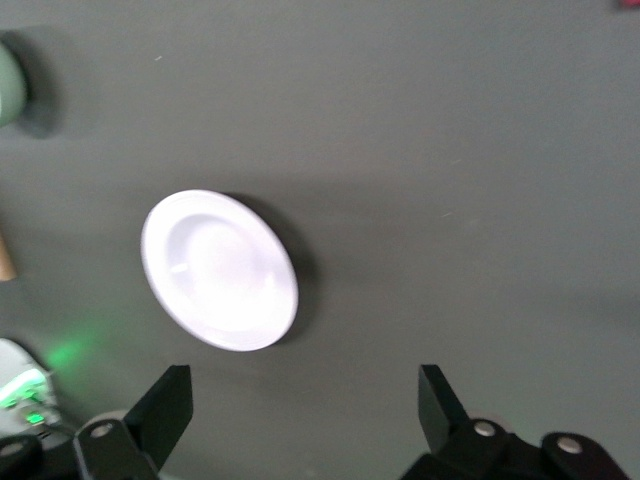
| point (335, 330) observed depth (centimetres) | 48.2 |
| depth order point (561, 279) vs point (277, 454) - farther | point (277, 454) |
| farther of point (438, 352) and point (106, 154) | point (106, 154) |
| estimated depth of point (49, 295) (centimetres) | 69.3 |
